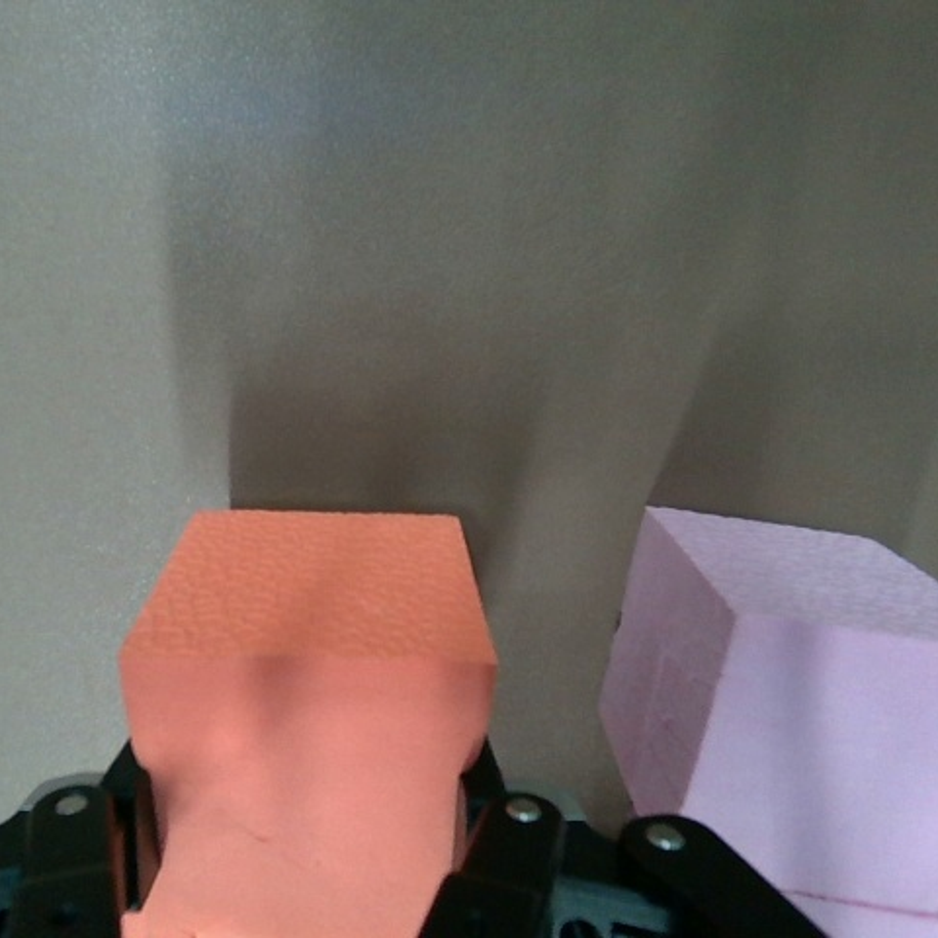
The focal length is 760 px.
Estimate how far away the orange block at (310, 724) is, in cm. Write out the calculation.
True span ≈ 5.8 cm
Endpoints: (129, 724), (487, 724)
Apparent span = 487 − 129 = 358 px
Depth = focal length × true span / apparent span = 760 × 5.8 / 358 = 12.3 cm
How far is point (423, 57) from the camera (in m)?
0.161
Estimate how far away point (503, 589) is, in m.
0.200
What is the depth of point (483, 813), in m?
0.116
